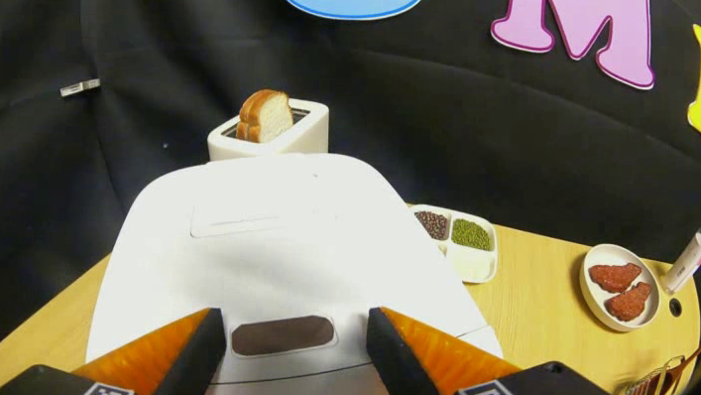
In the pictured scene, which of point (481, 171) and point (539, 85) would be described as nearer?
point (539, 85)

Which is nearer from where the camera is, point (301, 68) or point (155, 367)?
point (155, 367)

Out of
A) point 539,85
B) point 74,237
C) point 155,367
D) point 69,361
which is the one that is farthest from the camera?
point 74,237

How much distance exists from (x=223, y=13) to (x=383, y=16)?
0.989 feet

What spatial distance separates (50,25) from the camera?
14.41 inches

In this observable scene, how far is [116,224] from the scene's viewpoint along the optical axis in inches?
29.46

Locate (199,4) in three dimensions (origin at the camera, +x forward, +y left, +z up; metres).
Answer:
(0.462, 0.275, 0.435)

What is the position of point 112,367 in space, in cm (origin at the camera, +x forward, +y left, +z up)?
(7.5, 8.2, -7.3)

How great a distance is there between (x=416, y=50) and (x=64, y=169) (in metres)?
0.85

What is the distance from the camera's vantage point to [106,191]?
69.1cm

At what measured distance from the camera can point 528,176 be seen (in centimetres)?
50.7

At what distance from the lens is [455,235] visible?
1.645 feet

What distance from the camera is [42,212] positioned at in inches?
20.19

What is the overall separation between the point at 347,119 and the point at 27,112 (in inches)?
28.89

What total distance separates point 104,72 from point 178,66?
0.766 feet

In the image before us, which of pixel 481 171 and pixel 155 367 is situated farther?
pixel 481 171

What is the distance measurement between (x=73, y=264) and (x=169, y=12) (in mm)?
808

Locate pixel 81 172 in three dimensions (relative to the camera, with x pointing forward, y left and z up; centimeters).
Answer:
(60.1, 68.7, 7.1)

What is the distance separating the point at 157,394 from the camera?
69 mm

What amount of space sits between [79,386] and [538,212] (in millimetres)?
655

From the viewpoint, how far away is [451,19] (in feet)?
1.37

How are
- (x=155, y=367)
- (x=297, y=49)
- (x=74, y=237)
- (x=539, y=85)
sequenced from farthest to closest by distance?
(x=74, y=237) > (x=297, y=49) > (x=539, y=85) > (x=155, y=367)

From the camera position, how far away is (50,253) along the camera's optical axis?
549mm
